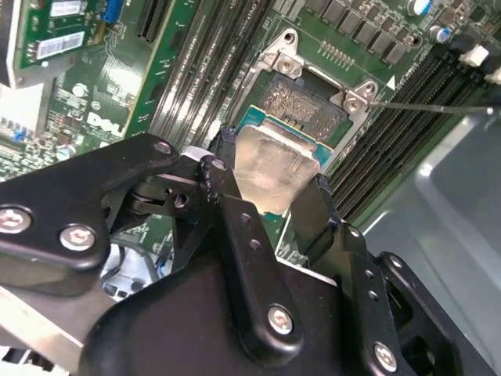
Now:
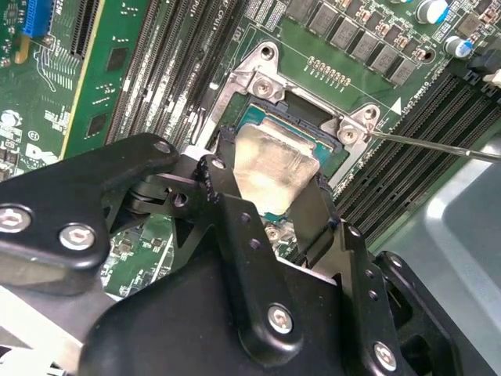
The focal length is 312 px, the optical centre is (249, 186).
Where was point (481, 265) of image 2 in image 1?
[458, 209]
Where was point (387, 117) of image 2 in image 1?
[384, 92]
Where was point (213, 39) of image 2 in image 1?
[247, 26]
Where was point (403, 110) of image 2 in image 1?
[396, 86]
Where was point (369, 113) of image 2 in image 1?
[369, 88]
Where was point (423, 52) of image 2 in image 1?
[411, 38]
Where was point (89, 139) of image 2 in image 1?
[148, 105]
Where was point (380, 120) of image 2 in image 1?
[378, 94]
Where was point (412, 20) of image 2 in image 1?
[403, 13]
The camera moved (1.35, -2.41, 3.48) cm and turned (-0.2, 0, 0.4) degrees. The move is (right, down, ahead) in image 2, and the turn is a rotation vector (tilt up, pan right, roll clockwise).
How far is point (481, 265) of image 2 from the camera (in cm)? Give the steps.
Same point in image 1: (458, 209)
Lens distortion: small
Without the rotation = (458, 209) rotated by (0.2, 0, -0.4) degrees = (458, 206)
Disparity in y = 206 - 265 = -59 px
Pixels from centre = 206 - 186 = 20 px
Depth = (focal length · move down - pixels from centre · move ahead) / disparity = (312 · (-2.41) - 20 · 3.48) / (-59) = (-751.92 - 69.6) / (-59) = -821.52 / (-59) = 13.9 cm
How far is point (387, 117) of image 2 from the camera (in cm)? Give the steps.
Same point in image 1: (384, 92)
Lens distortion: small
Without the rotation = (384, 92) rotated by (0.2, 0, -0.4) degrees = (383, 90)
Disparity in y = 90 - 117 = -27 px
Pixels from centre = 90 - 186 = -96 px
Depth = (focal length · move down - pixels from centre · move ahead) / disparity = (312 · (-2.41) - (-96) · 3.48) / (-27) = (-751.92 - (-334.08)) / (-27) = -417.84 / (-27) = 15.5 cm
